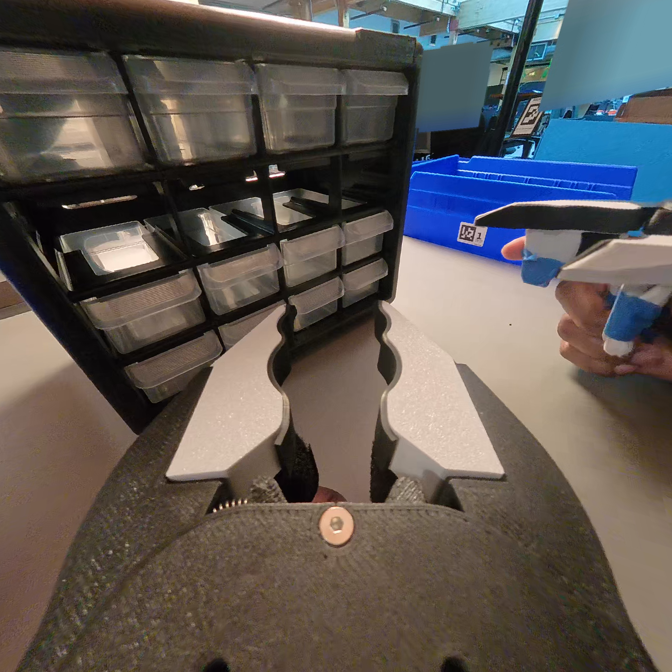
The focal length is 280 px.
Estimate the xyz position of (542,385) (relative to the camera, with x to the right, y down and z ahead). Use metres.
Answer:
(0.169, 0.041, 0.230)

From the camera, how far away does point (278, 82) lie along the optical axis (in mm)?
150

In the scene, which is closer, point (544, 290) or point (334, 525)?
point (334, 525)

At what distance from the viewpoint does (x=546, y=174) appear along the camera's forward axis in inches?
19.04

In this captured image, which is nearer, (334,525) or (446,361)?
(334,525)

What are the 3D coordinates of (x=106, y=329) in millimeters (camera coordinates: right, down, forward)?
(-120, -3, 148)

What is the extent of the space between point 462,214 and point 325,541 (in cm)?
46.6

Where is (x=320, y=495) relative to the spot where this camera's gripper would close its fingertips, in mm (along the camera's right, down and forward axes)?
(-9, 111, 15)

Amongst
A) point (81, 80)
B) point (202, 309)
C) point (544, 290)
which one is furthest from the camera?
point (544, 290)

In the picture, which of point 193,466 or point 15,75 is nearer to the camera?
point 193,466

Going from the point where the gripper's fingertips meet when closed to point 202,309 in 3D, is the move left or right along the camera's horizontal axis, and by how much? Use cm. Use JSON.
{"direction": "left", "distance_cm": 9.1}

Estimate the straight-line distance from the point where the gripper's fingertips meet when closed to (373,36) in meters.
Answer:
0.162

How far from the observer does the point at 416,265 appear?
1.358ft

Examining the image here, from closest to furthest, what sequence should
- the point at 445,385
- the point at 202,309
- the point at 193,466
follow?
the point at 193,466 < the point at 445,385 < the point at 202,309

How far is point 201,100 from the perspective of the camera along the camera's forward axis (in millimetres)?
137

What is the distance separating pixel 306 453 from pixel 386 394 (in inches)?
4.95

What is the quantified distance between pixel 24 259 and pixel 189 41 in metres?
0.115

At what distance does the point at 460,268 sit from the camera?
401 mm

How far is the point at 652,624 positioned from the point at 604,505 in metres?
0.050

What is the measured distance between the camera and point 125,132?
12.6 centimetres

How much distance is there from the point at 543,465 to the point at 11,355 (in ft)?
1.378

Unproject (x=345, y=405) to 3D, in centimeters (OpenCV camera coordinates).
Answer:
(0.8, 5.4, 22.1)

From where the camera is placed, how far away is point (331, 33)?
0.153 meters

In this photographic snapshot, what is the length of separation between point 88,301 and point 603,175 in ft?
2.157

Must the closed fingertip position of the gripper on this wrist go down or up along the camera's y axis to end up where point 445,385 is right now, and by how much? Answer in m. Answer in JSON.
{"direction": "down", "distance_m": 0.031}

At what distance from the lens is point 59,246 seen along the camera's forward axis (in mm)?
189

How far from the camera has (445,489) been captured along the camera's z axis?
6.3 cm
